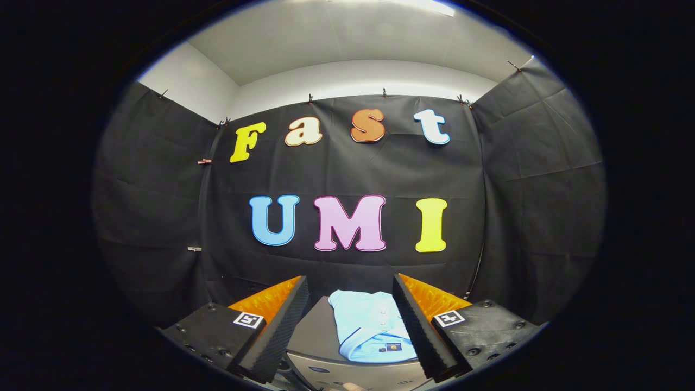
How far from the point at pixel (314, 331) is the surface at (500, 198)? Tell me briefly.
~105.3 centimeters
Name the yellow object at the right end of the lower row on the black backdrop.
A letter I
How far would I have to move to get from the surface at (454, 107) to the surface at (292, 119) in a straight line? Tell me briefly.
About 113.1 centimeters.
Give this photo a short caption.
Gripper approaching light blue fabric
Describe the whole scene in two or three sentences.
A fisheye view shows a two-jawed gripper with orange parts pointing toward a light blue piece of fabric on a grey surface. Behind it, black cloth hangs around the area, with large colourful letters reading "Fast UMI". A pale wall and ceiling show above the cloth.
